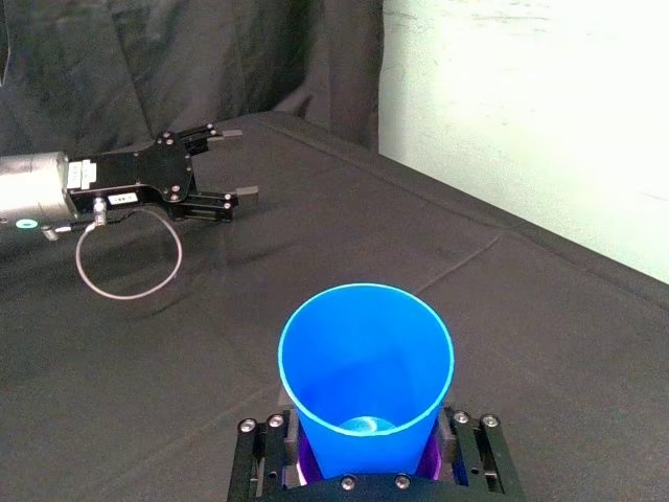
Measured from the camera, the spot at x=585, y=305 sits behind the spot at x=531, y=441 by 10 centimeters.
In the real scene, the bright blue cup at x=365, y=377 and the spot at x=295, y=437 are separated by 6 centimeters, point to point.
Measured in 3D, the distance from the spot at x=585, y=305 to the spot at x=652, y=267 is 38 centimeters.
